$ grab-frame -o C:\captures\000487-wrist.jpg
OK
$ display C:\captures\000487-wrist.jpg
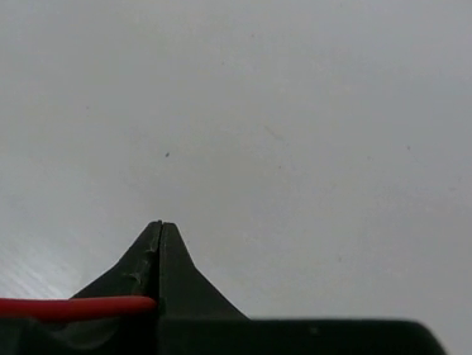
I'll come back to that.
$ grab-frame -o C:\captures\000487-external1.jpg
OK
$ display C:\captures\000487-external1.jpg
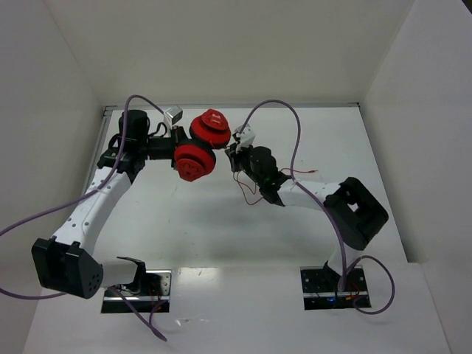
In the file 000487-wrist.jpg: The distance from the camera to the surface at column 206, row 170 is 35 cm.
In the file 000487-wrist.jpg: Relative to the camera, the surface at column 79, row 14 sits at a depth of 42 cm.
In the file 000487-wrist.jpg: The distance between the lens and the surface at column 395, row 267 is 32 cm.
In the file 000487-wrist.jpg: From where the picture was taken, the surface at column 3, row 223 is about 32 cm away.
